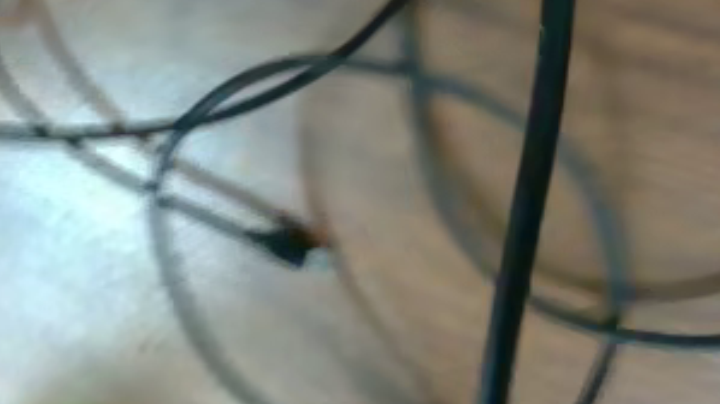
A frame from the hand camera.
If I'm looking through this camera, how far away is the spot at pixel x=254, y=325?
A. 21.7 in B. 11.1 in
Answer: B
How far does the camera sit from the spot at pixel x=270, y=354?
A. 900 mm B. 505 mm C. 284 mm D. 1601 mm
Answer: C
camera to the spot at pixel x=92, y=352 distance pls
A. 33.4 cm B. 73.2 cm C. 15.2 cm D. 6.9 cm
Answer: A
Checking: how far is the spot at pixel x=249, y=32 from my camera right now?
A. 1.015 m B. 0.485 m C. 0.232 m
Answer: C
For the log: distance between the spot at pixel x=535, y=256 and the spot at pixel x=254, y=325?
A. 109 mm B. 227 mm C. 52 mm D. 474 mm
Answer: A
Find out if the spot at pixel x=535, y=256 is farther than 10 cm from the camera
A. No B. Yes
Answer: B
